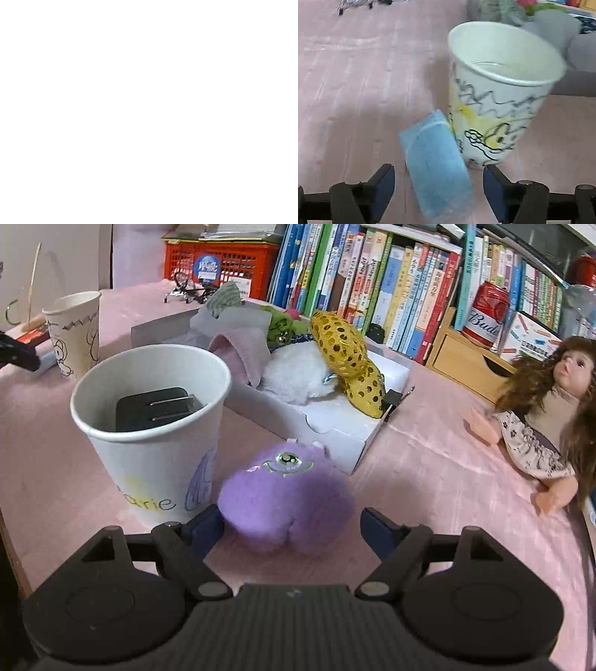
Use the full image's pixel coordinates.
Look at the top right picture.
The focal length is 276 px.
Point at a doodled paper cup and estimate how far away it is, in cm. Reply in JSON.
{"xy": [500, 96], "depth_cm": 15.1}
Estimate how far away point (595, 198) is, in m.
0.08
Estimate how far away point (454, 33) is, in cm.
17.6
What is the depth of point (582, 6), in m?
0.59
